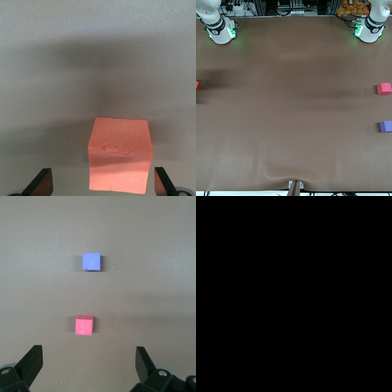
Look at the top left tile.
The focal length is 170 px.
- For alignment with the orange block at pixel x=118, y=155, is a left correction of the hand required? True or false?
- False.
